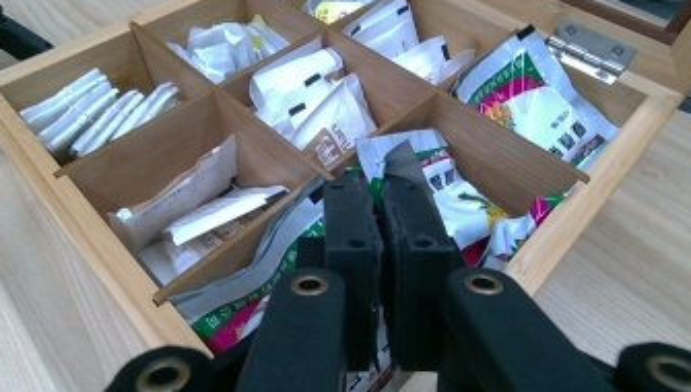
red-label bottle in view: no
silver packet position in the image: [273, 242]
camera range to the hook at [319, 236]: no hook in view
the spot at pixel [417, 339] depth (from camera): 8.0 cm
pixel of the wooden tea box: [83, 211]
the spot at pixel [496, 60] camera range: 21.5 cm
